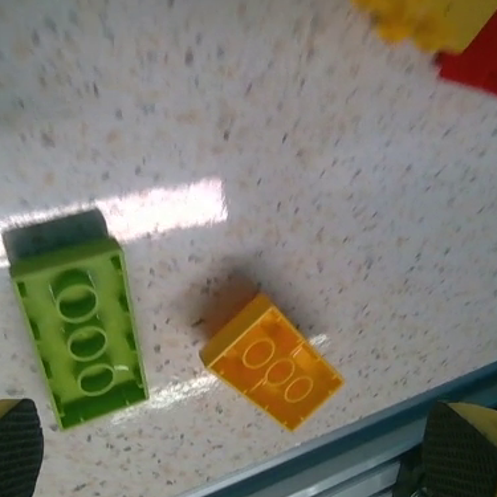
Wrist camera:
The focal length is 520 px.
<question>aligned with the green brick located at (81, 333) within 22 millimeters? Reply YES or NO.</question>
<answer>NO</answer>
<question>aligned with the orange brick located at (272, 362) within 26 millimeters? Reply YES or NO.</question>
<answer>NO</answer>
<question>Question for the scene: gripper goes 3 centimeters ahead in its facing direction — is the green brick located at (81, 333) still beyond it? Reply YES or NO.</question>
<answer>YES</answer>
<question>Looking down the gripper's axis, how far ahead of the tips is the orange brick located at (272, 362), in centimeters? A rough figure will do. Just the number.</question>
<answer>8</answer>
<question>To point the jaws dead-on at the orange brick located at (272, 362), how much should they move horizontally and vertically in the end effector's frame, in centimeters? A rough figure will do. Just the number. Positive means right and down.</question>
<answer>[1, 6]</answer>
